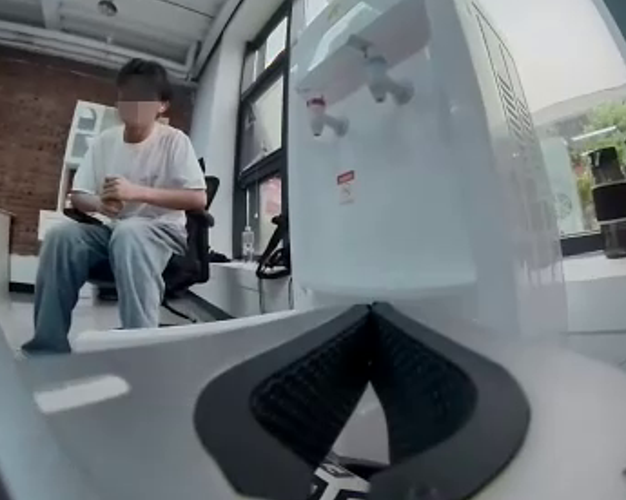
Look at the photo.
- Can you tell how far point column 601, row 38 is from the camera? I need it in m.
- 0.3 m.
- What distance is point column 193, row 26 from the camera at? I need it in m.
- 2.3 m.
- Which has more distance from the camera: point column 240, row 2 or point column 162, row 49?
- Point column 162, row 49.
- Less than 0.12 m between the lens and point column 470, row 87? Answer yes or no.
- No.
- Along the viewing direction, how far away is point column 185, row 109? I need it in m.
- 3.0 m.
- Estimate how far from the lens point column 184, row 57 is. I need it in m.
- 2.9 m.
